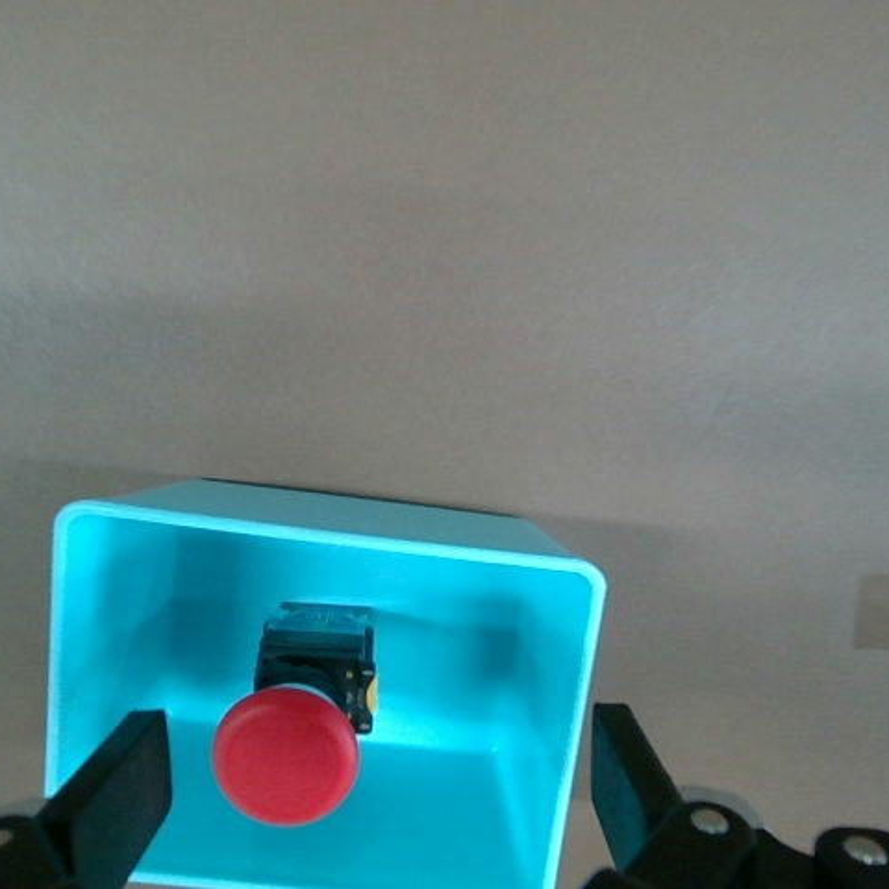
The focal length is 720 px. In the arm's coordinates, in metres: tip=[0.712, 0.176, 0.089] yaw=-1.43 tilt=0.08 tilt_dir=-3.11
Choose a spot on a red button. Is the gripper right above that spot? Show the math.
Red button: pixel (286, 745)
Spot straight below the gripper: (403, 580)
Error right in the image ≈ -0.027 m
Error up in the image ≈ -0.014 m
Image right, in the arm's axes = (cos(yaw), sin(yaw)) = (cos(-1.43), sin(-1.43)) = (0.140, -0.990)
Image up, in the arm's axes = (-sin(yaw), cos(yaw)) = (0.990, 0.140)
Move = error right × image right + error up × image up = -0.027 × (0.140, -0.990) + (-0.014) × (0.990, 0.140) = (-0.018, 0.025) m
Target = tip + move = (0.712, 0.176) + (-0.018, 0.025) = (0.694, 0.201) m
Length of the move = √((-0.018)² + 0.025²) = 0.031 m
Lined up (within 0.02 m)? 0.031 ≥ 0.02, so no
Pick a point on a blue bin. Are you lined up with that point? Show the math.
Blue bin: pixel (171, 575)
Spot straight below the gripper: (403, 580)
Error right in the image ≈ -0.084 m
Error up in the image ≈ 0.004 m
Image right, in the arm's axes = (cos(yaw), sin(yaw)) = (cos(-1.43), sin(-1.43)) = (0.140, -0.990)
Image up, in the arm's axes = (-sin(yaw), cos(yaw)) = (0.990, 0.140)
Move = error right × image right + error up × image up = -0.084 × (0.140, -0.990) + 0.004 × (0.990, 0.140) = (-0.008, 0.084) m
Target = tip + move = (0.712, 0.176) + (-0.008, 0.084) = (0.704, 0.260) m
Length of the move = √((-0.008)² + 0.084²) = 0.084 m
Lined up (within 0.02 m)? 0.084 ≥ 0.02, so no
